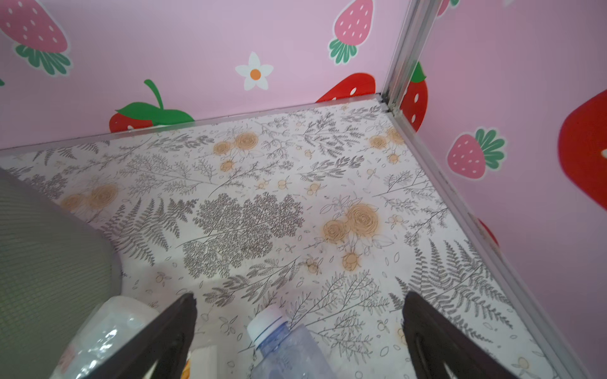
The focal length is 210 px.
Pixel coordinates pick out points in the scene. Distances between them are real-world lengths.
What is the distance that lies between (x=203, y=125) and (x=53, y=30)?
0.668ft

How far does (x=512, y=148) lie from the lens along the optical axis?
0.845ft

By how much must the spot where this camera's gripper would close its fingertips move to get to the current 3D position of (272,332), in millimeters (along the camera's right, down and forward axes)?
(-22, 66, 85)

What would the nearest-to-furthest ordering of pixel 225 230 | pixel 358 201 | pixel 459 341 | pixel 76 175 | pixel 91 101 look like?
pixel 459 341 → pixel 225 230 → pixel 358 201 → pixel 76 175 → pixel 91 101

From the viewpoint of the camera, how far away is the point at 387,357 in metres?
0.202

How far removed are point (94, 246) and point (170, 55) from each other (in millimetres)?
270

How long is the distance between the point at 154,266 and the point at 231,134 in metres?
0.217

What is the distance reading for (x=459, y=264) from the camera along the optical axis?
0.248m

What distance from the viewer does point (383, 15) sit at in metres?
0.348

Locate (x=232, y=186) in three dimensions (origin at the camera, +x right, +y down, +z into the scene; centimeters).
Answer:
(-9.9, 0.2, 31.1)

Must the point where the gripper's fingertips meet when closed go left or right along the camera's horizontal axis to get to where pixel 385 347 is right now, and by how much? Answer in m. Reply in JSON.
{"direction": "right", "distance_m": 0.084}

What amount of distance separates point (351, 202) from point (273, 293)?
147 millimetres

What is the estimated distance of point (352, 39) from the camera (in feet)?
1.203

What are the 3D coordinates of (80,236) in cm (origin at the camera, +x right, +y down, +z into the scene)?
(-21.5, 4.7, 20.8)

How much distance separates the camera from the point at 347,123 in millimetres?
383

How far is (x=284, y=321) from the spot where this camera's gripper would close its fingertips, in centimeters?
11.4

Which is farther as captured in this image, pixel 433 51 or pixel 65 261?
pixel 433 51

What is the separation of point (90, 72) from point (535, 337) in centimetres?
63.7

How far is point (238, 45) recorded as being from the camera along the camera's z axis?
33.9 centimetres

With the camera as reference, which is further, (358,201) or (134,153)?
(134,153)

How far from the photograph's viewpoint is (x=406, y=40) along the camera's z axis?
1.213 feet

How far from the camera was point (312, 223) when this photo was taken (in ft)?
0.911

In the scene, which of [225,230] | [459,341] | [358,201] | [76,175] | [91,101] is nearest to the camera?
[459,341]

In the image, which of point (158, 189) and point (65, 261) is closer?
point (65, 261)

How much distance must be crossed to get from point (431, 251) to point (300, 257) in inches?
6.21

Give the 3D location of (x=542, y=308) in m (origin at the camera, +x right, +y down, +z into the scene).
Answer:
(0.267, 0.128, 0.234)

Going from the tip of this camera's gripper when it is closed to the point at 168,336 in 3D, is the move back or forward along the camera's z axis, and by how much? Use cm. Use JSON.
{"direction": "back", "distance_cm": 1.9}
